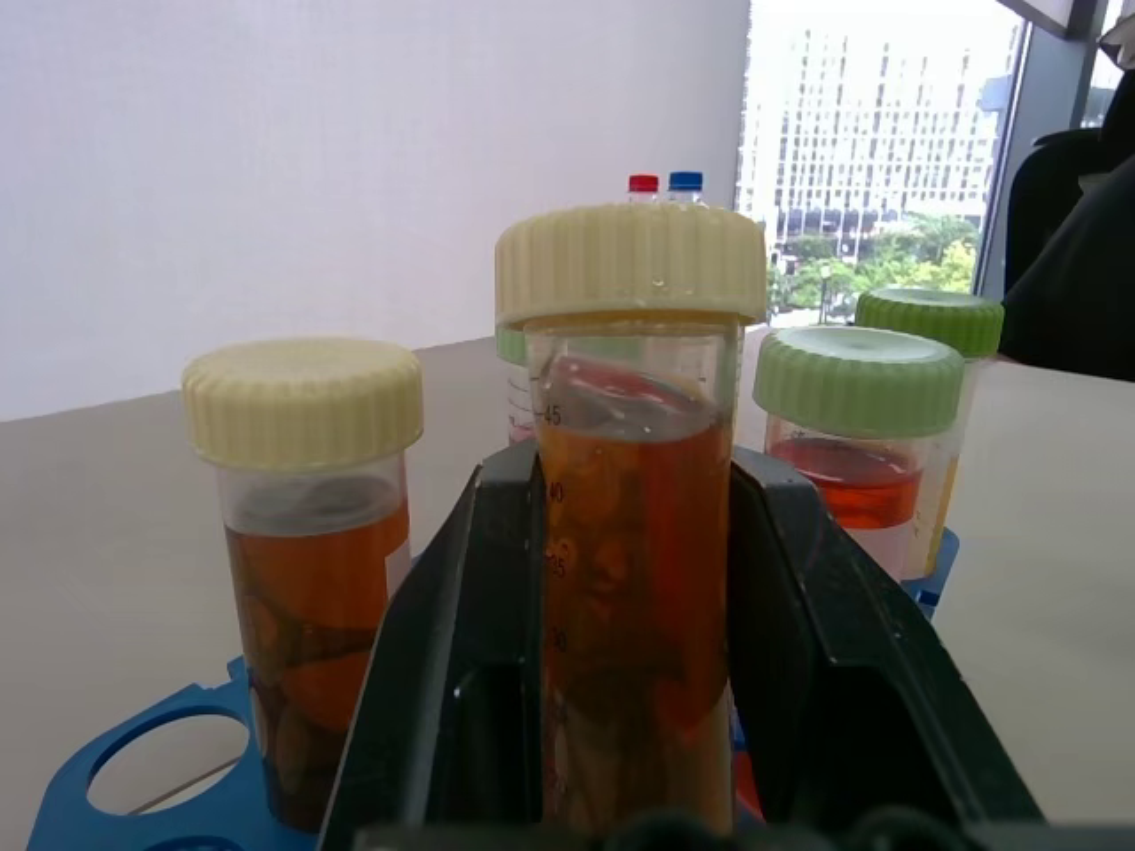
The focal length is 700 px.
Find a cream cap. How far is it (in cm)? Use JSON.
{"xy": [309, 403], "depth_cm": 11.2}
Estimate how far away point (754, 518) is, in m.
0.08
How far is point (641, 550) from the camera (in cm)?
8.1
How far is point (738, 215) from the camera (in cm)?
8.0
